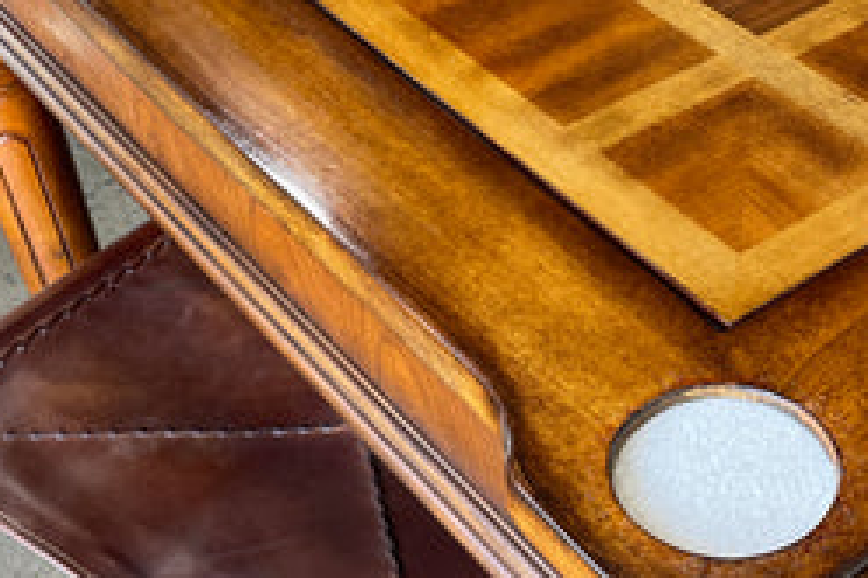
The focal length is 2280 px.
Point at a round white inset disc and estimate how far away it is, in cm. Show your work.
Pixel: (726, 471)
Opposite edges: (610, 467), (841, 478)
Apparent size = sqrt((841 - 610)**2 + (478 - 467)**2) = 231 px
True size ~ 10.3 cm
Depth = focal length * true size / apparent size = 2280 * 10.3 / 231 = 101.7 cm
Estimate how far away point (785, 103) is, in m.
1.224
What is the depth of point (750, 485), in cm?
101.1
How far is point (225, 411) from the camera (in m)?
1.462
